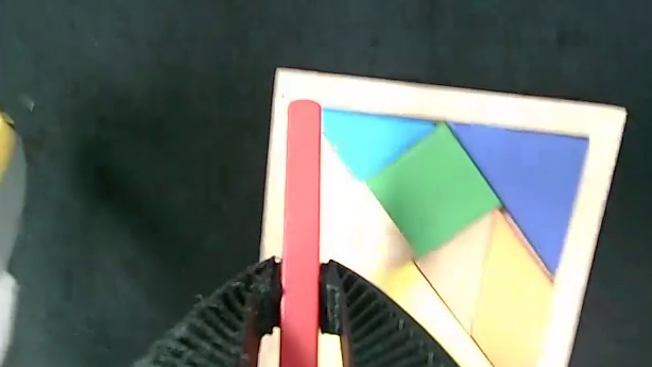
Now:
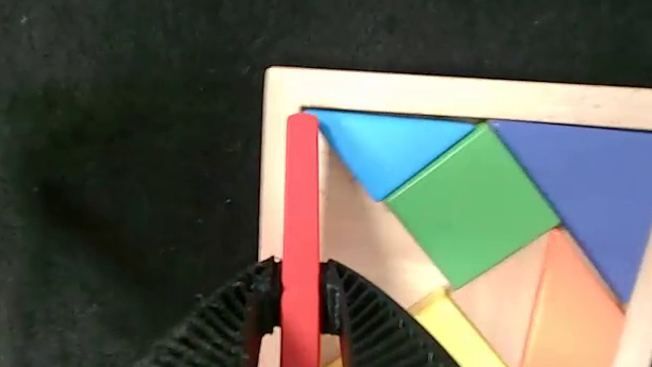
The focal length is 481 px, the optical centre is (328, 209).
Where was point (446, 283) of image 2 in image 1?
[412, 252]
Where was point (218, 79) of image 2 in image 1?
[238, 82]
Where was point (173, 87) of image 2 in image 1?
[202, 87]
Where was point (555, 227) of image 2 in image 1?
[498, 209]
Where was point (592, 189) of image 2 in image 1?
[527, 180]
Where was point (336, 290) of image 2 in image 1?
on the gripper
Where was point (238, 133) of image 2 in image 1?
[251, 125]
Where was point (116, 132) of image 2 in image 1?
[153, 121]
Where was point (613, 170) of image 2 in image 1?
[543, 165]
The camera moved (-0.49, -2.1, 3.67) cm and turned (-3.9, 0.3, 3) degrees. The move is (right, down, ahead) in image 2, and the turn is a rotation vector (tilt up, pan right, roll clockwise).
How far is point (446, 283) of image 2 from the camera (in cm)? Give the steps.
Same point in image 1: (412, 252)
Lens distortion: small
With the camera's turn undone = (412, 252) rotated by (3.9, -0.3, -3) degrees = (410, 215)
Disparity in y = 215 - 283 = -68 px
Pixels from centre = 215 - 209 = 6 px
Depth = (focal length * move down - pixels from centre * move ahead) / disparity = (481 * (-2.1) - 6 * 3.67) / (-68) = (-1010.1 - 22.02) / (-68) = -1032.12 / (-68) = 15.2 cm
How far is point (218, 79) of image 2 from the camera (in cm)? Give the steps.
Same point in image 1: (238, 82)
Lens distortion: small
With the camera's turn undone = (238, 82) rotated by (3.9, -0.3, -3) degrees = (226, 51)
Disparity in y = 51 - 79 = -28 px
Pixels from centre = 51 - 209 = -158 px
Depth = (focal length * move down - pixels from centre * move ahead) / disparity = (481 * (-2.1) - (-158) * 3.67) / (-28) = (-1010.1 - (-579.86)) / (-28) = -430.24 / (-28) = 15.4 cm
